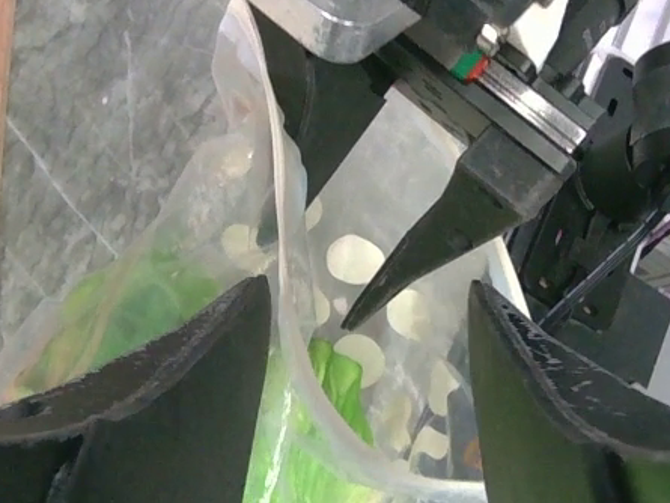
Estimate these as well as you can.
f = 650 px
Question: Need depth of the spot at pixel x=637, y=256 from the camera. Answer in meters. Leave out the unit.
Answer: 0.430

Question: Need depth of the spot at pixel x=563, y=65 from the camera. Answer in meters. Leave out the unit.
Answer: 0.172

Question: Need depth of the spot at pixel x=190, y=435 from the camera. Answer in meters. Leave out the unit.
Answer: 0.091

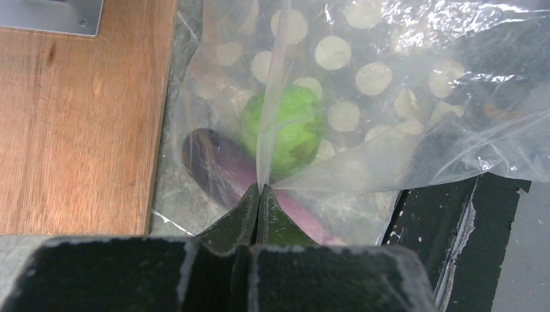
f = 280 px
Question: Need depth of the spot at pixel x=218, y=26 from the camera. Answer in meters. Leave out the unit.
Answer: 0.283

Question: Need depth of the spot at pixel x=237, y=15 from the camera. Answer in meters. Leave out the unit.
Answer: 0.280

Question: Need depth of the spot at pixel x=15, y=74 from the camera. Answer in meters. Leave out the unit.
Answer: 0.229

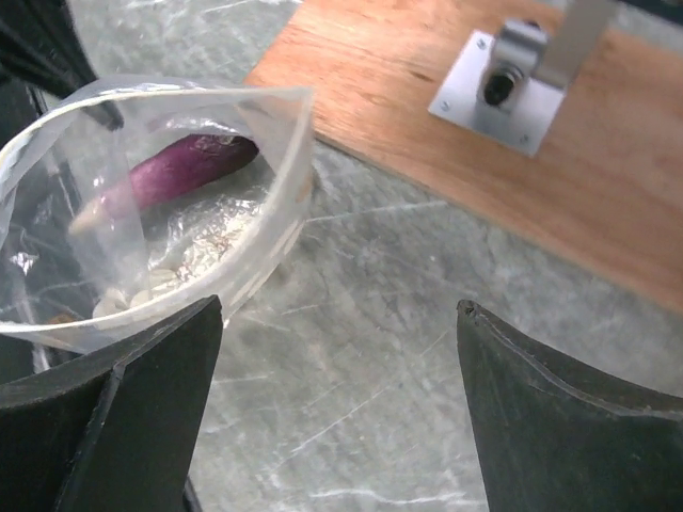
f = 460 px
Question: Need depth of the spot at pixel x=576, y=486 from the camera. Answer in meters. Leave out the unit.
Answer: 0.068

Question: Need depth of the spot at pixel x=340, y=220 from the camera. Answer in meters. Leave out the unit.
Answer: 0.403

Question: Need depth of the spot at pixel x=256, y=344 from the camera. Answer in meters. Leave out the unit.
Answer: 0.379

